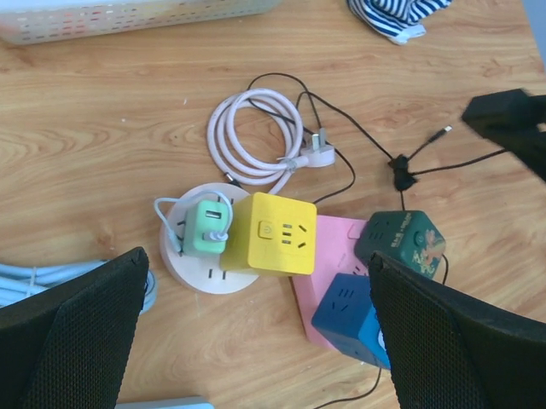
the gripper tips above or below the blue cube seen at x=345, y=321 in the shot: Above.
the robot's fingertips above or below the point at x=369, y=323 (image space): Above.
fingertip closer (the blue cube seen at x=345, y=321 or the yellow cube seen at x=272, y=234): The yellow cube.
